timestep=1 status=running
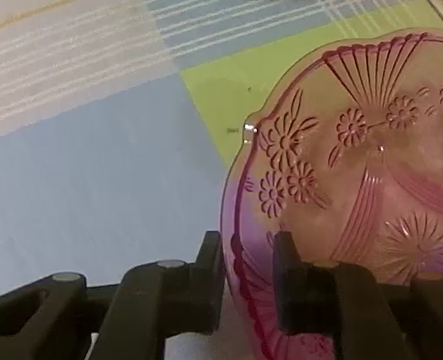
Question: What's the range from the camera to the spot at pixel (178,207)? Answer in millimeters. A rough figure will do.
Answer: Approx. 234mm.

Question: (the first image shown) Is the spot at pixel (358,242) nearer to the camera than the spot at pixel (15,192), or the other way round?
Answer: The spot at pixel (358,242).

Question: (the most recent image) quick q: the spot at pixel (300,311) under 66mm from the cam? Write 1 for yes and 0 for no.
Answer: 0

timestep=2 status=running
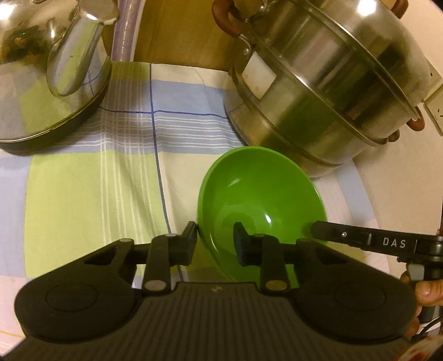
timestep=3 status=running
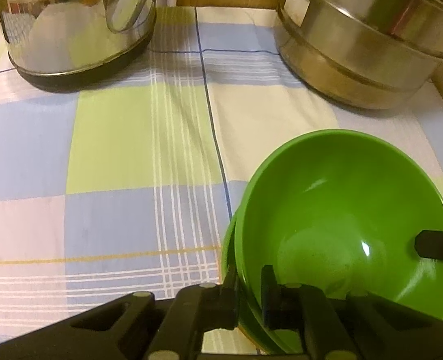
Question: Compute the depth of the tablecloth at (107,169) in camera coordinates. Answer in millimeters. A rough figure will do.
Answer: Approx. 322mm.

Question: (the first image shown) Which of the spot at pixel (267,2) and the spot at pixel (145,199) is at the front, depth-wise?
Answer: The spot at pixel (145,199).

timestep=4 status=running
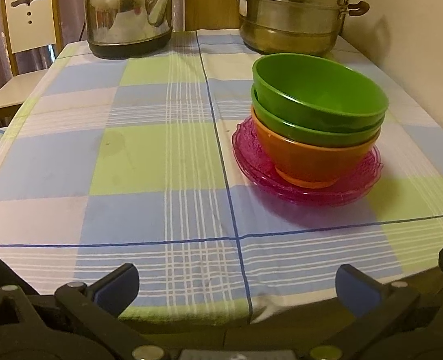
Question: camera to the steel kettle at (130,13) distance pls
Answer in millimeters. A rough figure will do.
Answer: Approx. 605mm.

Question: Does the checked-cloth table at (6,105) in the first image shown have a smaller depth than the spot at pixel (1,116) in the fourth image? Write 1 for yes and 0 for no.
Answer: 1

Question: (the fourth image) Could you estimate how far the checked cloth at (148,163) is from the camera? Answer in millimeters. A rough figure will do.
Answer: Approx. 412mm.

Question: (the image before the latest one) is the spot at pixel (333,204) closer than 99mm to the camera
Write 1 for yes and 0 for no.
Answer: 0

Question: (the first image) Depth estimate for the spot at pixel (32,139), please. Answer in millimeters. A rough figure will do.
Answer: Approx. 243mm.

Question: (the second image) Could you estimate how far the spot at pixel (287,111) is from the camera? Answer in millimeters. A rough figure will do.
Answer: Approx. 218mm.

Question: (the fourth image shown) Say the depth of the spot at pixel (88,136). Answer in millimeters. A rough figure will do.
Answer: Approx. 458mm.

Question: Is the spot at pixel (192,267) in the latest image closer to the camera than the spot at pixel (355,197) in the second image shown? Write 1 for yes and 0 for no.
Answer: 1

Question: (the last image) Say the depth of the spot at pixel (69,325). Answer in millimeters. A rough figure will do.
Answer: Approx. 78mm.

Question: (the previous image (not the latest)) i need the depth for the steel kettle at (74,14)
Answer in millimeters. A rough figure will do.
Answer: Approx. 270mm.

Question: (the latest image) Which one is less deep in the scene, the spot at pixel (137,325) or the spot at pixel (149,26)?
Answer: The spot at pixel (137,325).

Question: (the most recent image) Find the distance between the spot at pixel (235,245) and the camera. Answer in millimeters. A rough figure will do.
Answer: Approx. 324mm.

